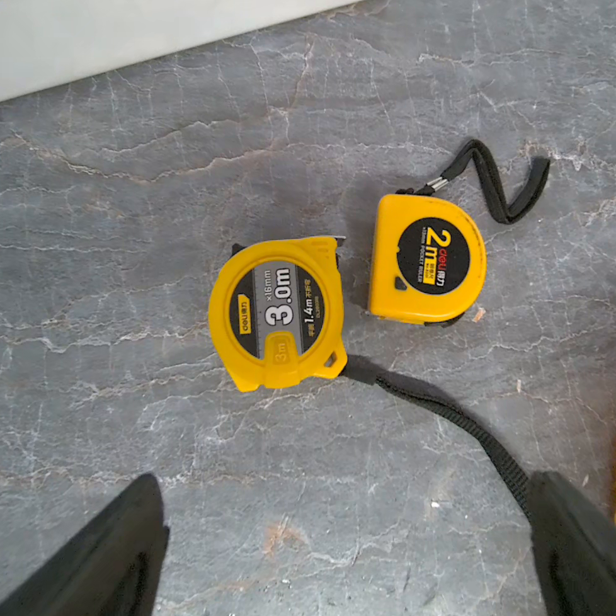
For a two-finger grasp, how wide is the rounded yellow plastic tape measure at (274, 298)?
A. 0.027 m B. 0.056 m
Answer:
B
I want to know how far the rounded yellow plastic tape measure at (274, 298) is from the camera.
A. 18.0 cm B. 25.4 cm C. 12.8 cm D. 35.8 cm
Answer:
A
